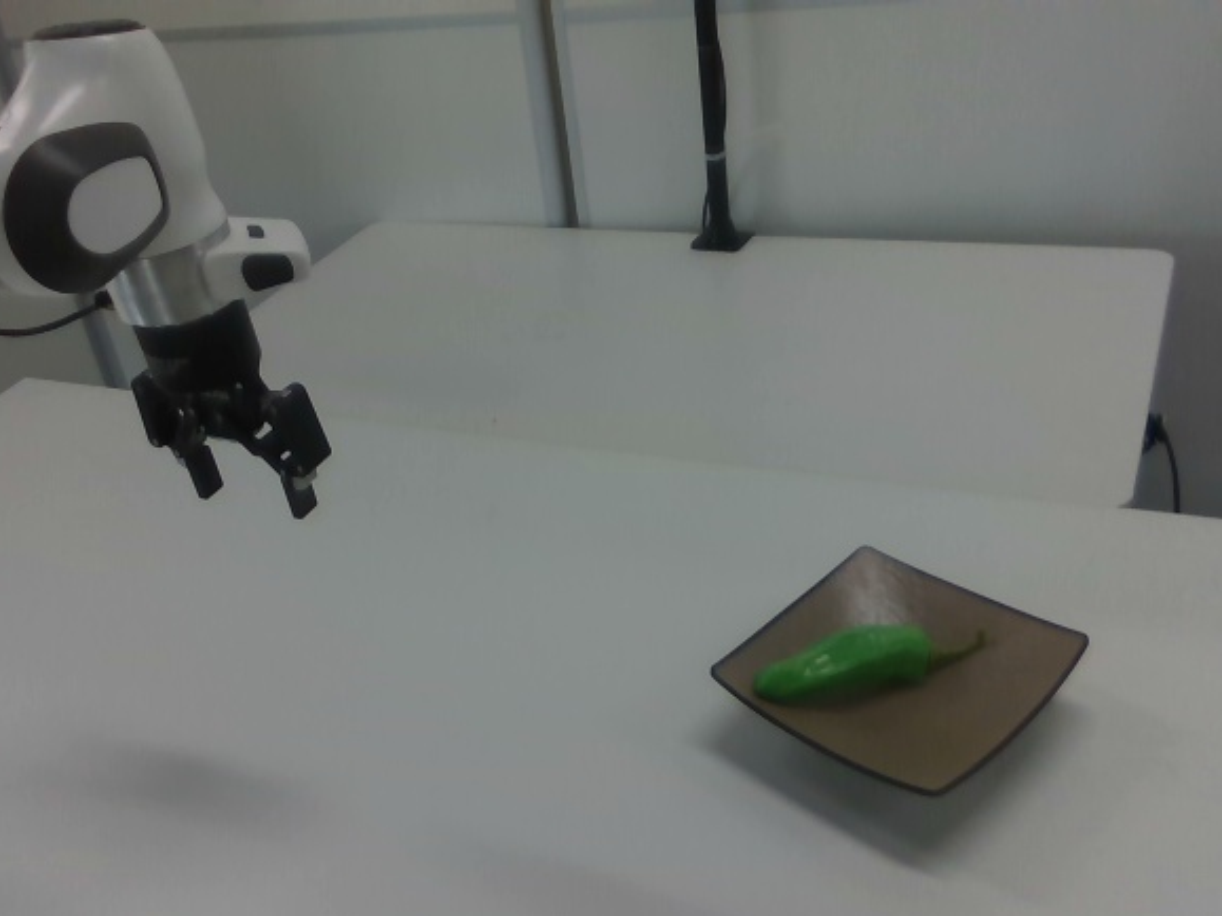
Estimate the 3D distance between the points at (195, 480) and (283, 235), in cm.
21.6
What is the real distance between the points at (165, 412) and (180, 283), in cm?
15.8
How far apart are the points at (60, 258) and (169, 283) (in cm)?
10.6
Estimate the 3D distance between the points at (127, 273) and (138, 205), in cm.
7.7
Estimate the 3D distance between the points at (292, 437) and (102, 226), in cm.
20.4
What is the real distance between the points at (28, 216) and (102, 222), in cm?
4.1
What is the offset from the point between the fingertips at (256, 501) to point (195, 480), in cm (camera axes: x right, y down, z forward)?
-4.7, -1.6, 0.4
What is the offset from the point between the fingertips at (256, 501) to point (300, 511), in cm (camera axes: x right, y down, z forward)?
3.9, 0.8, -3.1
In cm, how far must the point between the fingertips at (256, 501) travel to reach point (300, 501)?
5.4
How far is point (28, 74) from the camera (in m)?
0.730
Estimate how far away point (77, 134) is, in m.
0.714
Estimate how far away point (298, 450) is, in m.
0.878
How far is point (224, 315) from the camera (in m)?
0.850
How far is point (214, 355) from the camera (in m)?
0.849
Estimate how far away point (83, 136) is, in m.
0.716
